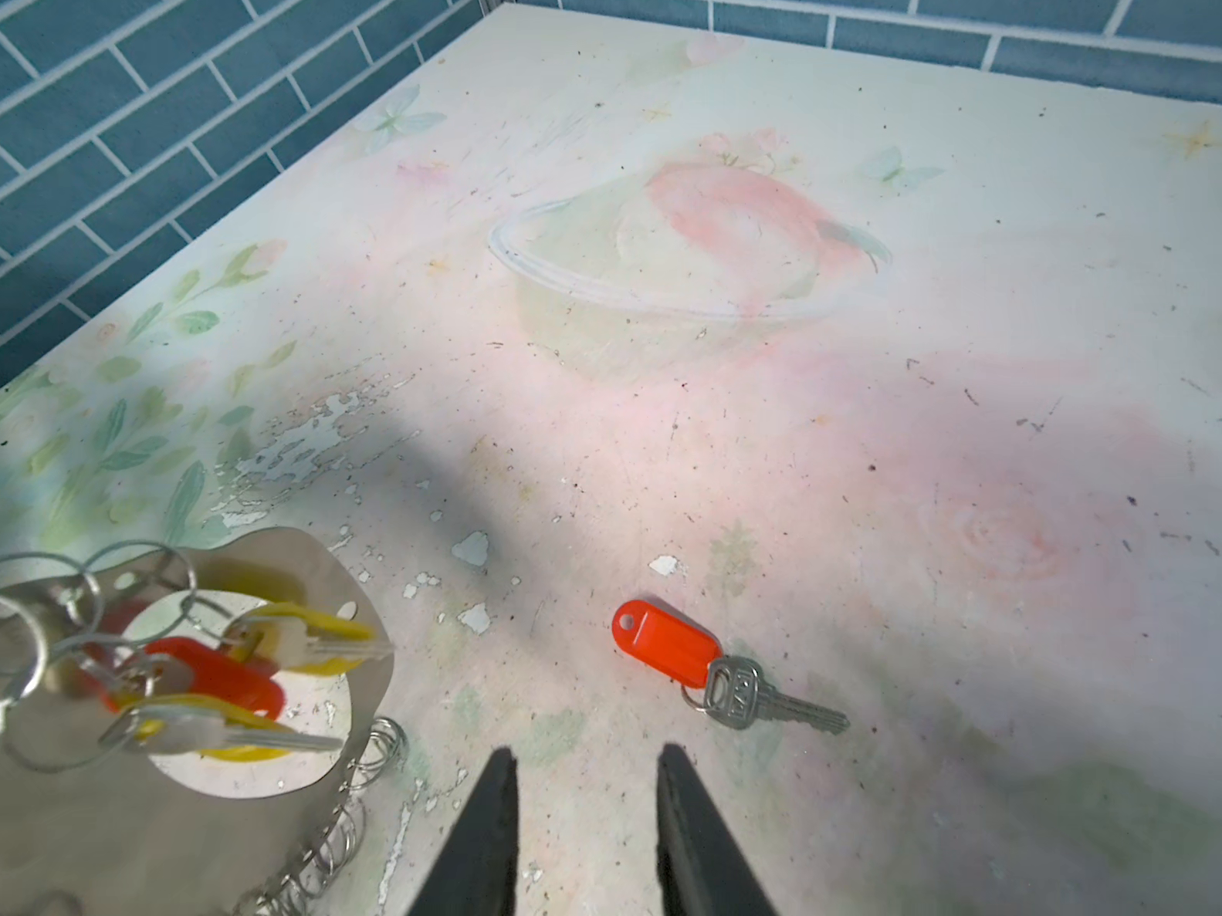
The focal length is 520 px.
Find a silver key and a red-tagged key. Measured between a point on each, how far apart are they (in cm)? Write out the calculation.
Silver key: pixel (743, 701), depth ~ 21.1 cm
Red-tagged key: pixel (655, 637), depth ~ 22.1 cm
Difference across the image ~ 4.0 cm
Depth difference = 22.1 - 21.1 = 1.0 cm
Distance = sqrt(difference across the image**2 + depth difference**2) = sqrt(4.0**2 + 1.0**2) = 4.1 cm
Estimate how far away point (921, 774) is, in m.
0.188
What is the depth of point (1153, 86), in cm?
33.3
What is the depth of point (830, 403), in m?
0.268
